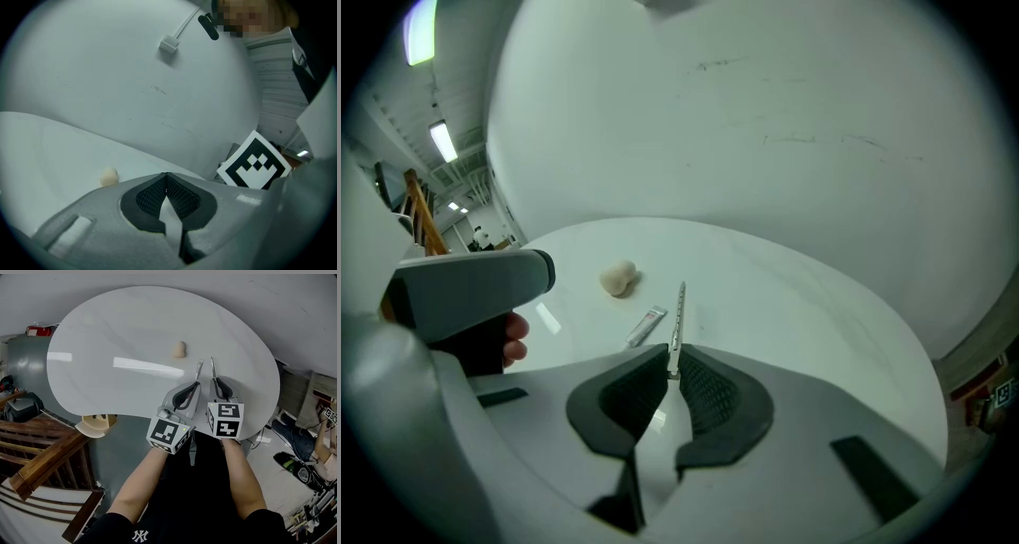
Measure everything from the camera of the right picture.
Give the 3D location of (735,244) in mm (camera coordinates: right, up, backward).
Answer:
(102, 46, -278)

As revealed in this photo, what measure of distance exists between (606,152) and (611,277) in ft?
1.389

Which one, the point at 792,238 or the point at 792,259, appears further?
the point at 792,238

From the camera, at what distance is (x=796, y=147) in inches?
7.72

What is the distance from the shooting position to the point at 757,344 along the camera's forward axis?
0.488ft

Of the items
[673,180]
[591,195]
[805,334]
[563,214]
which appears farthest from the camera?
[563,214]

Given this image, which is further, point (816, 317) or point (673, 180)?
point (673, 180)

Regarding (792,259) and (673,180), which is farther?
(673,180)

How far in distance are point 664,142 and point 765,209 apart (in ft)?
0.870

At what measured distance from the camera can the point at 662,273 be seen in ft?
0.832

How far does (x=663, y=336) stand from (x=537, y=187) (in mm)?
1239

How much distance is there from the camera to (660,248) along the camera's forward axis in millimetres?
311

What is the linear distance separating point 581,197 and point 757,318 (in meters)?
0.754

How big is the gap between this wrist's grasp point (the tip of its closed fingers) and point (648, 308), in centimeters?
10.2

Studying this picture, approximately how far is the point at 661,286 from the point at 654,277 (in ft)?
0.087

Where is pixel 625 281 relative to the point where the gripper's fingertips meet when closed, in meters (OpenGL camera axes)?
(-0.068, 0.038, -0.113)

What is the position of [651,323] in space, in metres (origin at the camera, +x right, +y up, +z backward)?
(-0.032, -0.063, -0.184)

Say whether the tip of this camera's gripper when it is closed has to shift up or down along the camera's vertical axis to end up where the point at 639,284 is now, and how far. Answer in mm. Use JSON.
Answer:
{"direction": "up", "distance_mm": 31}

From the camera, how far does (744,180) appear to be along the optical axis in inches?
11.00

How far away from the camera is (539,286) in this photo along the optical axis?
2.73 inches

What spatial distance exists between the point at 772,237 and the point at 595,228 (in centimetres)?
51.2

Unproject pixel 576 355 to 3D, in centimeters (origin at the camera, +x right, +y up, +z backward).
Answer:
(-12.7, -10.6, -16.7)

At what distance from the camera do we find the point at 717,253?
0.269 metres

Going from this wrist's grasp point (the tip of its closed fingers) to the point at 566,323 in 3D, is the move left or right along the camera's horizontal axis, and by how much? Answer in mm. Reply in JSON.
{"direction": "left", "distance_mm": 161}

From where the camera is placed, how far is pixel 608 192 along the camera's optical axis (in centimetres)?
49.1

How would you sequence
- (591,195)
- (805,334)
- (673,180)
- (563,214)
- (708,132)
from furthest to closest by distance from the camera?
(563,214) > (591,195) > (673,180) > (708,132) > (805,334)

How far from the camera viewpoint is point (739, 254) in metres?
0.257
